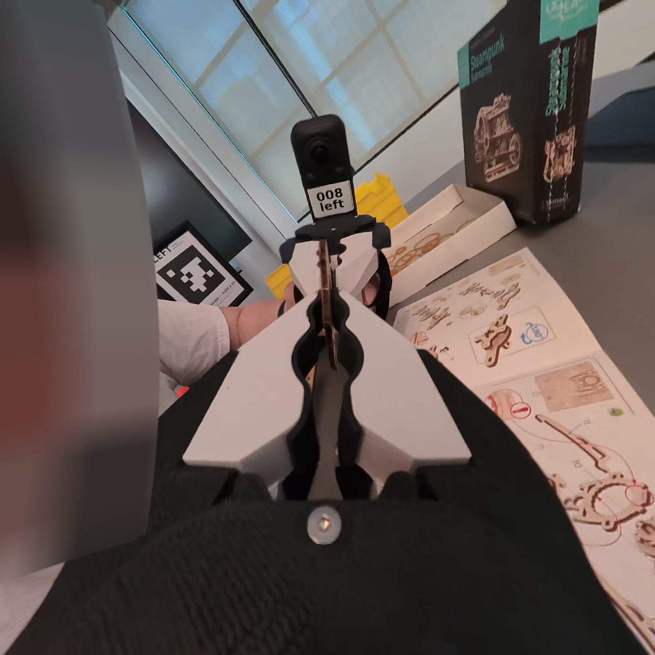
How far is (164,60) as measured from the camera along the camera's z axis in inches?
94.71

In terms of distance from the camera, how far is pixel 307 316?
0.112 metres

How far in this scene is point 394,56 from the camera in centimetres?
232.0

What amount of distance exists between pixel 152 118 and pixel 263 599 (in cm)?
312.2

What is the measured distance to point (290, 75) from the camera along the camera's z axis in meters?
2.416

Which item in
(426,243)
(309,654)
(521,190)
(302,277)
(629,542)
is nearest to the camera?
(309,654)

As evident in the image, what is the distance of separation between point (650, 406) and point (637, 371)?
0.068 ft

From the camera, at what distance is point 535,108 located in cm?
22.7

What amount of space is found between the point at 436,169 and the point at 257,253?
71.29 inches

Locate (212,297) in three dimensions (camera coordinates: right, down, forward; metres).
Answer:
(-0.390, -0.106, 1.007)

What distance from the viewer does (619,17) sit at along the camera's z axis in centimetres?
206.9

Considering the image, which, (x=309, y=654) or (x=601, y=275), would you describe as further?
(x=601, y=275)

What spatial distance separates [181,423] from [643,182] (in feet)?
1.205

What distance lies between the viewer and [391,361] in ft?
0.299

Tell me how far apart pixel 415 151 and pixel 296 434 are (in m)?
3.075

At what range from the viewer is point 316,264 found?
0.630ft

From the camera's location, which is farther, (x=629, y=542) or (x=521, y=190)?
(x=521, y=190)

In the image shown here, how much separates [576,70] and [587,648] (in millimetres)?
324

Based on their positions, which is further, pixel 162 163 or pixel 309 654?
pixel 162 163

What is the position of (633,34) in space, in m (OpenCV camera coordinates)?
(2.269, -2.176, 2.107)

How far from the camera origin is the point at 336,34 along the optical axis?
2.280 m

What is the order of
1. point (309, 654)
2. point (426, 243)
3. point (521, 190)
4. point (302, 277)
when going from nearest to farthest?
1. point (309, 654)
2. point (302, 277)
3. point (521, 190)
4. point (426, 243)

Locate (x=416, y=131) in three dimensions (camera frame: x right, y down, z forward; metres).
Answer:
(0.772, -1.702, 2.508)
